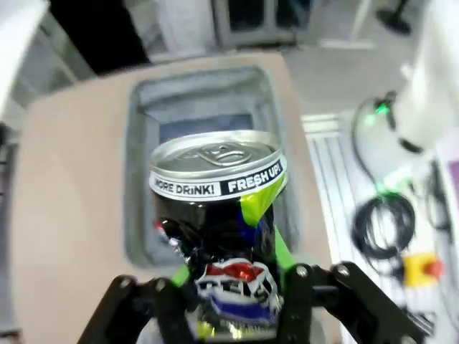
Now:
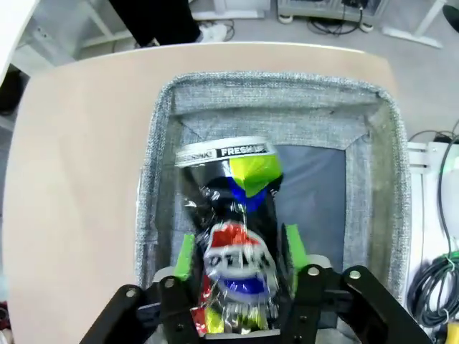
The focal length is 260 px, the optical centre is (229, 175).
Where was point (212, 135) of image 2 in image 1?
[166, 118]
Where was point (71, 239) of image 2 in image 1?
[72, 206]
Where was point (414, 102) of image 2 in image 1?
[353, 101]
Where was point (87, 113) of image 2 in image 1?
[80, 121]
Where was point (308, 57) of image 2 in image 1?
[225, 64]
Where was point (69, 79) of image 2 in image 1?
[63, 101]
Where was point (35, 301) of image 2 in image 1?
[40, 268]
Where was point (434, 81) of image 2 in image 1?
[372, 79]
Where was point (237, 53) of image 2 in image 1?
[178, 69]
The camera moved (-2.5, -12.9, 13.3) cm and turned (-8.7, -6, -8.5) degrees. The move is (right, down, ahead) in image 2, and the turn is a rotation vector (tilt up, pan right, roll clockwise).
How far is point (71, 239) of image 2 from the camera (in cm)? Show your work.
In image 1: (72, 206)
Lens distortion: too large to triangulate
Depth by eye ≈ 29.0 cm
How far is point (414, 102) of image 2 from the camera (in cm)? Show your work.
In image 1: (353, 101)
Lens distortion: too large to triangulate
Depth by eye ≈ 108.8 cm
